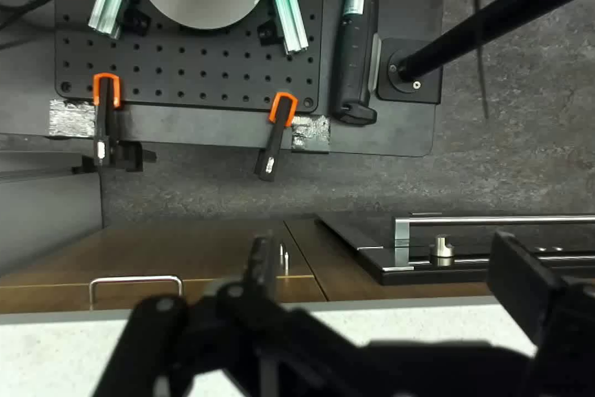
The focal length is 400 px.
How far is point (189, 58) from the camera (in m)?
0.49
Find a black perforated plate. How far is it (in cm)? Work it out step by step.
Location: (182, 66)
Opposite edges: (55, 56), (319, 56)
Size in pixels = 319 - 55 = 264 px
Actual size ≈ 31.1 cm
Distance from the camera = focal length * actual size / size in pixels = 400 * 31.1 / 264 = 47.1 cm
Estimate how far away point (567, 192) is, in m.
1.28
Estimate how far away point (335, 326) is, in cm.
39.5
